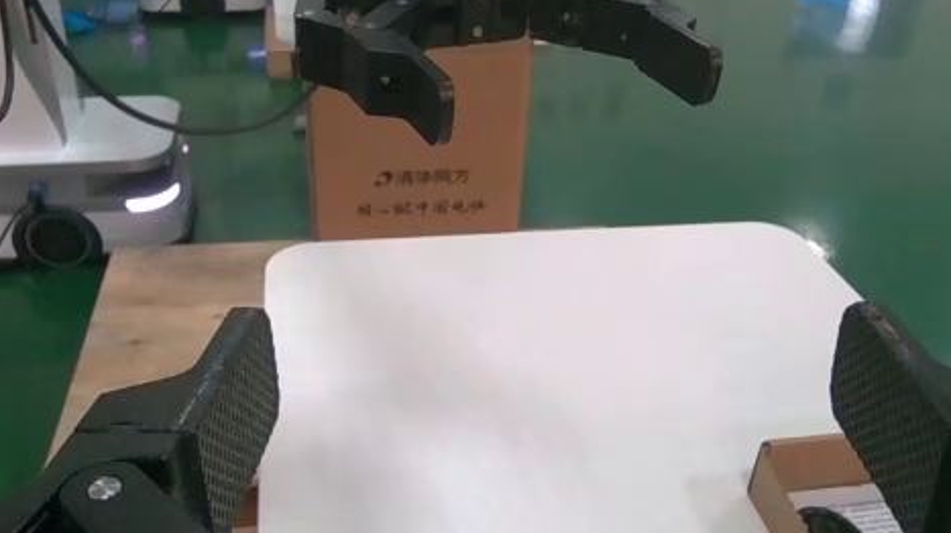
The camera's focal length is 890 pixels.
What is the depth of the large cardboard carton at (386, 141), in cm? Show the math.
True span ~ 43.0 cm
Edge pixels: (310, 145), (526, 135)
Apparent span = sqrt((526 - 310)**2 + (145 - 135)**2) = 216 px
Depth = focal length * true span / apparent span = 890 * 43.0 / 216 = 177.2 cm
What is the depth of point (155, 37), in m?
4.253
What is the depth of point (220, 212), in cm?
273.3
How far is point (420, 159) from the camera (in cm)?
179.9
